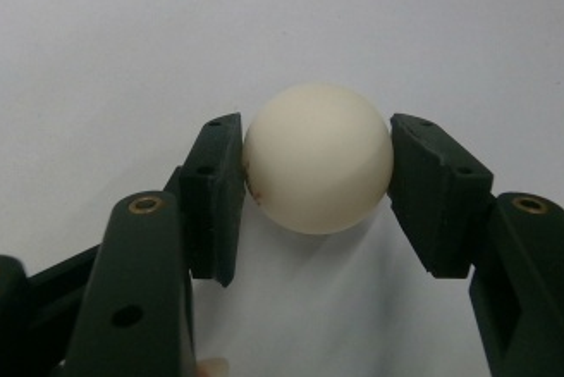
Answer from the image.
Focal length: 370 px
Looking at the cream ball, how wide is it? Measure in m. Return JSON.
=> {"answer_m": 0.034}
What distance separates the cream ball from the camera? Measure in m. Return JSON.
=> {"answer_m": 0.077}
